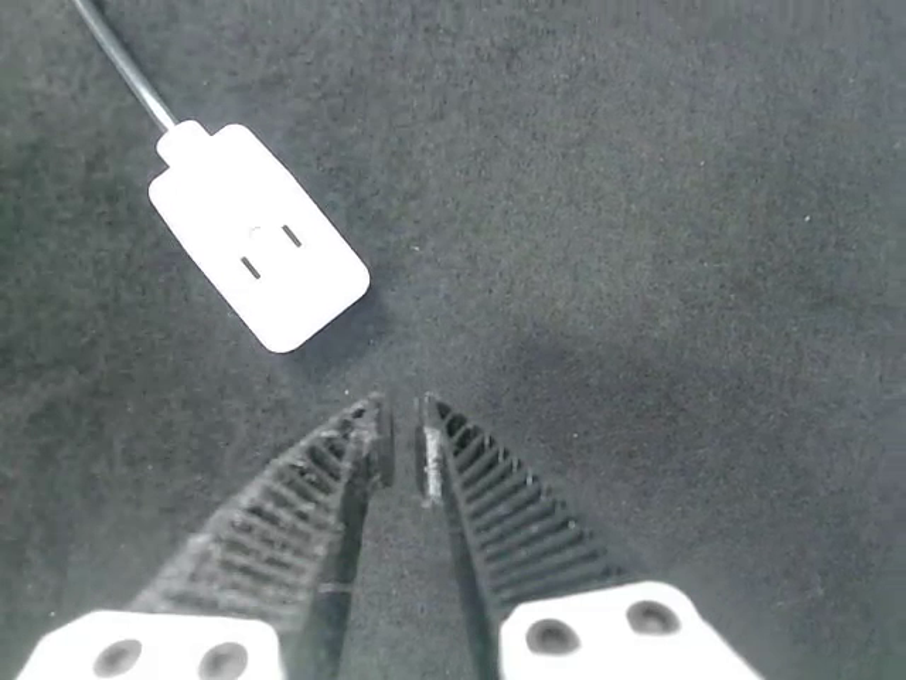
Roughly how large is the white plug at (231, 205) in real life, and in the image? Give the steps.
Real size ≈ 5.8 cm
Endpoints: (170, 129), (327, 322)
Apparent size = √((327 - 170)² + (322 - 129)²) = 249 px
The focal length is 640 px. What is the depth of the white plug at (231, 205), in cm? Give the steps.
Depth = focal length × real size / apparent size = 640 × 5.8 / 249 = 14.9 cm
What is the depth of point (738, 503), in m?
0.19
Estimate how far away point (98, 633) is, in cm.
7.4
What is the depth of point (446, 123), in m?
0.18
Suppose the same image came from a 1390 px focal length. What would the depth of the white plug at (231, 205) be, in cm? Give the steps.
Depth = focal length × real size / apparent size = 1390 × 5.8 / 249 = 32.4 cm
